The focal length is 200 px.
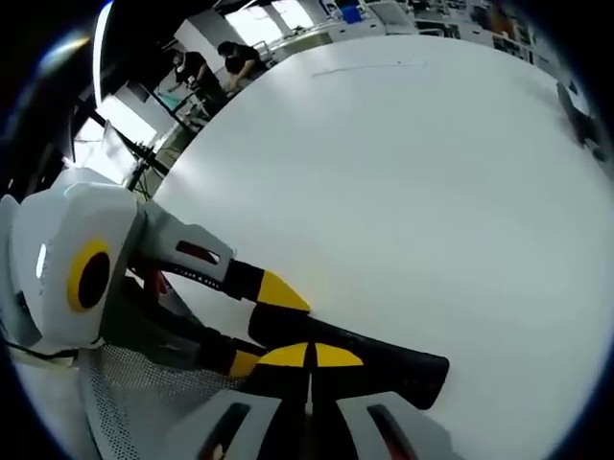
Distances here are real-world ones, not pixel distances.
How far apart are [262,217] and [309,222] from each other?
0.210 feet

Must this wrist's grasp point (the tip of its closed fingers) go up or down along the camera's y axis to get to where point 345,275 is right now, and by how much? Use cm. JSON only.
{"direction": "up", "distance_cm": 3.2}

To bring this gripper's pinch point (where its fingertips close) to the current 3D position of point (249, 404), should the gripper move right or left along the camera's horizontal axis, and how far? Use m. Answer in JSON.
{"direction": "left", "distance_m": 0.030}

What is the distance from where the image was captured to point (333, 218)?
7.18 inches

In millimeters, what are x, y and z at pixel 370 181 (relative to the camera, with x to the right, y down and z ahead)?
(60, -62, 181)

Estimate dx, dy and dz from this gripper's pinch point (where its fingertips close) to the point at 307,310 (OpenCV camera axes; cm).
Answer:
(-1.2, -0.8, 1.5)

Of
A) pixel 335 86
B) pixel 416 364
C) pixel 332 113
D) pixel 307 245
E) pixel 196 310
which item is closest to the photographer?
pixel 416 364

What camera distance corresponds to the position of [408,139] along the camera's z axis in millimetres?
182

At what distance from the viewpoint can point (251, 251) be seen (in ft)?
0.692

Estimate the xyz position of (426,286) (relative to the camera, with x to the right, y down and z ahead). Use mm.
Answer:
(84, 29, 125)

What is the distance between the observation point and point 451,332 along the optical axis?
0.103m

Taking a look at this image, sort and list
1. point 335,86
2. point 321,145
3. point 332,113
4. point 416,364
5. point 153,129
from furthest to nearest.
point 153,129 > point 335,86 > point 332,113 > point 321,145 > point 416,364

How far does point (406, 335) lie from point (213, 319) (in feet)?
0.627

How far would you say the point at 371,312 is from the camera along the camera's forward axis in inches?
5.32

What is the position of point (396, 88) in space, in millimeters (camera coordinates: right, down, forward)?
(145, -258, 233)

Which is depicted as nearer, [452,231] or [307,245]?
[452,231]

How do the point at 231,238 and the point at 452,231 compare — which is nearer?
the point at 452,231

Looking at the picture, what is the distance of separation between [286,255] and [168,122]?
2829mm

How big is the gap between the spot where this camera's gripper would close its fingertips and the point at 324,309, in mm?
25

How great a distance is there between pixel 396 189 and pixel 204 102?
2170 mm

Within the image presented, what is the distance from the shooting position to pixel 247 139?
1.137ft

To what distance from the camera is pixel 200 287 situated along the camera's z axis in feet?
0.740

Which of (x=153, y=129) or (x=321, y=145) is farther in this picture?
(x=153, y=129)

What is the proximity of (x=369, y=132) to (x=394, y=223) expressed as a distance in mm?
133

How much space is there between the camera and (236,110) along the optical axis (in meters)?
0.515

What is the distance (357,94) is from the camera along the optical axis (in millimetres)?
264

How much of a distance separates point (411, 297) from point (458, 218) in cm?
7.6
